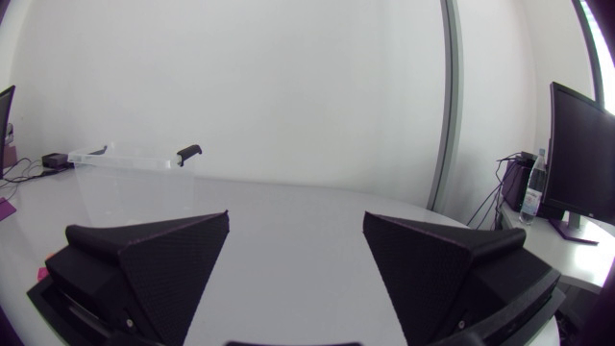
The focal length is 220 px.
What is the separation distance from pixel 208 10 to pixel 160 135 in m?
0.528

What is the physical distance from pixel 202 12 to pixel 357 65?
0.643m

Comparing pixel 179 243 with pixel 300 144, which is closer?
pixel 179 243

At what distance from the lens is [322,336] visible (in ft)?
0.680

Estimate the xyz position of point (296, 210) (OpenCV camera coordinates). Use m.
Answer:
(-0.007, 0.133, 0.587)

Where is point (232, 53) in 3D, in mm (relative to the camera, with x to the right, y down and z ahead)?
(-242, -394, 697)

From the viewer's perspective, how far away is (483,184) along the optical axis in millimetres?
906

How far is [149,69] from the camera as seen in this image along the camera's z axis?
26.49 inches

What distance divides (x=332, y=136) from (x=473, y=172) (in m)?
0.811

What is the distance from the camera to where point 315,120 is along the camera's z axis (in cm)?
77.6

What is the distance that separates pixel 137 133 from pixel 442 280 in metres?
0.993

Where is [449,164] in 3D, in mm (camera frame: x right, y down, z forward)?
(485, 9, 586)

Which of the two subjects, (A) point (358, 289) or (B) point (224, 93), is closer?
(A) point (358, 289)

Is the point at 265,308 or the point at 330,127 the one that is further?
the point at 330,127

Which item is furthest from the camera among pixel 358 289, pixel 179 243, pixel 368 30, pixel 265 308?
pixel 368 30

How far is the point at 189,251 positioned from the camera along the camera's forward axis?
2.55 inches

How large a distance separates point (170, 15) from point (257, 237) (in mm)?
894

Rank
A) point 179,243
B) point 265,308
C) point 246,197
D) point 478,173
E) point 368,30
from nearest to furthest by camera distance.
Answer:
point 179,243 < point 265,308 < point 246,197 < point 368,30 < point 478,173

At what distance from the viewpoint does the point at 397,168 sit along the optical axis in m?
0.844

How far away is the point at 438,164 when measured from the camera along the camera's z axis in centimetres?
63.2

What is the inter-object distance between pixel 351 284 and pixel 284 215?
10.94 inches

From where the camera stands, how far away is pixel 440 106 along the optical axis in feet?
2.625

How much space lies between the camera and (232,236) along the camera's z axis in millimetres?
425
